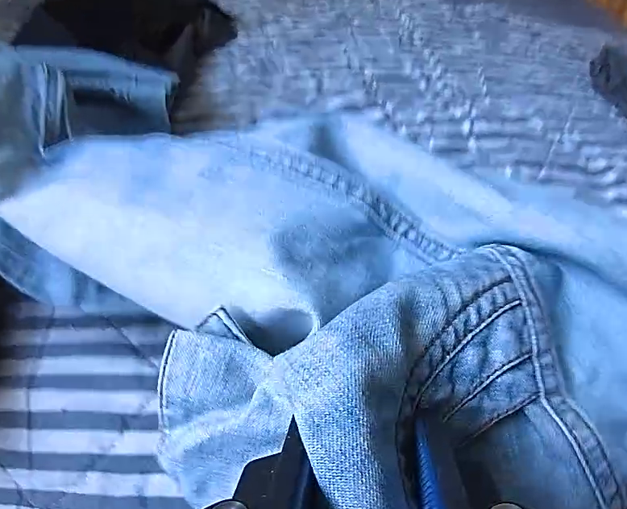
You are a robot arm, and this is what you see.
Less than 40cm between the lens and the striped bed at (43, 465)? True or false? True
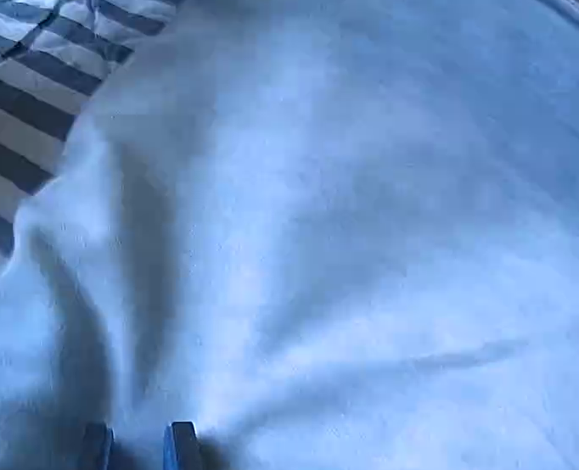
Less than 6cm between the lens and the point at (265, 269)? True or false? False
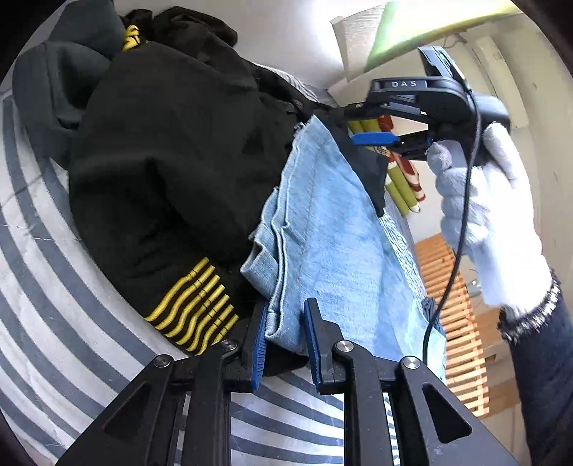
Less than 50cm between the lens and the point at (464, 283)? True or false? False
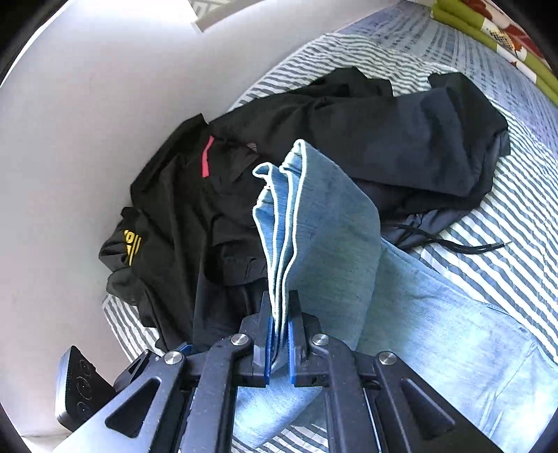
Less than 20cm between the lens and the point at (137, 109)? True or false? False
